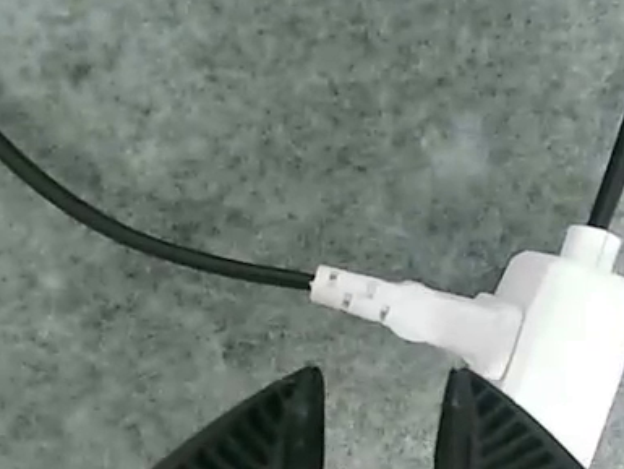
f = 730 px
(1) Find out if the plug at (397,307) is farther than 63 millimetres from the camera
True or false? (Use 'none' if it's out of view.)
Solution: true
